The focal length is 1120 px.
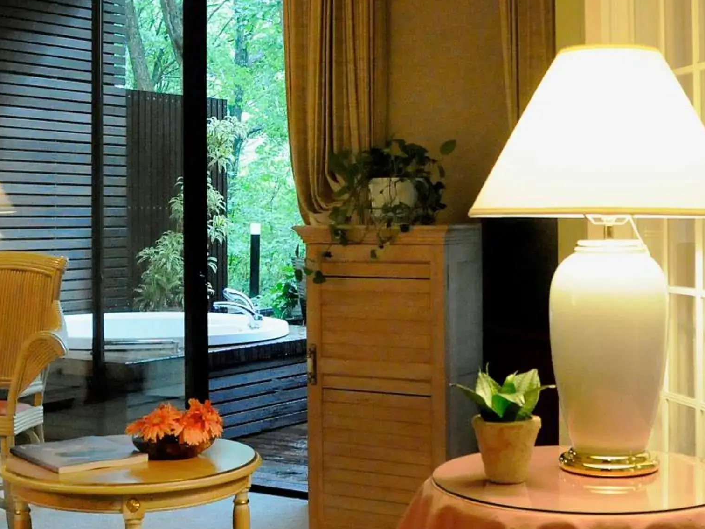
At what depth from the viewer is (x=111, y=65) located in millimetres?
5194

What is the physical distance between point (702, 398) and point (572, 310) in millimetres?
626

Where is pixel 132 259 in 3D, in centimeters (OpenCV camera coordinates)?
(-101, -2, 516)

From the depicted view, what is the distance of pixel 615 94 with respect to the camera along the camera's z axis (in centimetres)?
190

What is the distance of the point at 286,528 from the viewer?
423 cm

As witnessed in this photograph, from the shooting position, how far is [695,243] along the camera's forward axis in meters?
2.44

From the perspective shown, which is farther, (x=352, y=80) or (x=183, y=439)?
(x=352, y=80)

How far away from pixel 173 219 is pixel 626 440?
3.32 m

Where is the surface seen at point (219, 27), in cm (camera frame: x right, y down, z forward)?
(-61, -109, 511)

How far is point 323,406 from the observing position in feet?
12.8

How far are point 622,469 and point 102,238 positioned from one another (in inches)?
144

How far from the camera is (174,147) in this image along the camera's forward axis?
4991mm

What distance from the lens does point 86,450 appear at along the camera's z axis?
2.75 m

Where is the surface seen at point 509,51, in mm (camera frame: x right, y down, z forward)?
(557, -758, 3949)

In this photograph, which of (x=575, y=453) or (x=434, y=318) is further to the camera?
(x=434, y=318)

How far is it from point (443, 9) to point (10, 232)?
2.65m

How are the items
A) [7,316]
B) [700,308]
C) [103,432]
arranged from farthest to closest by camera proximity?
1. [103,432]
2. [7,316]
3. [700,308]

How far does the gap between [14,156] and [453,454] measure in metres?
3.04

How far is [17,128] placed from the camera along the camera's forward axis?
5.62 m

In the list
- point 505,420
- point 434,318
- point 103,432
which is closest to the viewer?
point 505,420

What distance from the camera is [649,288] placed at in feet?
6.39

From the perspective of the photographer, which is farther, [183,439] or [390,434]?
[390,434]

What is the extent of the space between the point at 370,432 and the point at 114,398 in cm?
185
